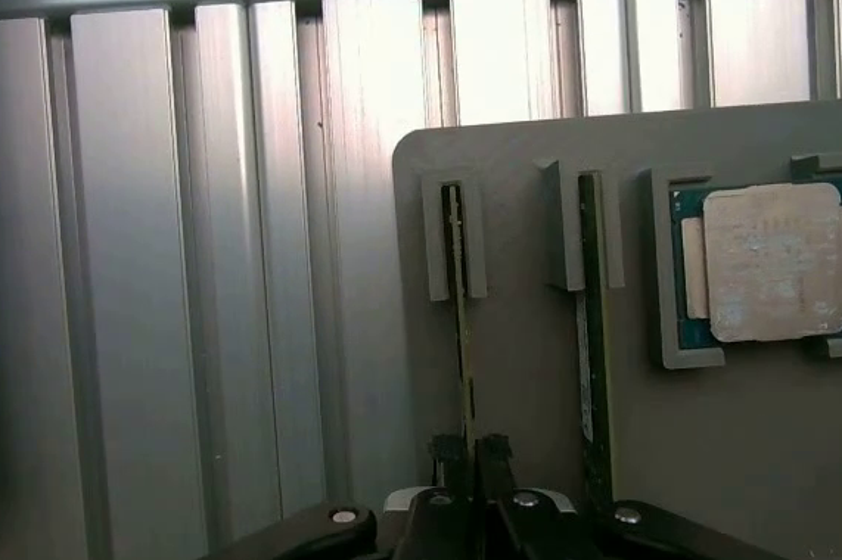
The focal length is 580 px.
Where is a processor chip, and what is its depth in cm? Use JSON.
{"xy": [773, 261], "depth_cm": 15.9}
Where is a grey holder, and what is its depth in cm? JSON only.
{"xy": [733, 457], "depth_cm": 17.5}
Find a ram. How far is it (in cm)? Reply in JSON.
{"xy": [460, 296], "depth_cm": 15.0}
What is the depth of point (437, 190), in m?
0.15
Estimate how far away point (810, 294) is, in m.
0.16
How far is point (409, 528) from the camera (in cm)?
9.4
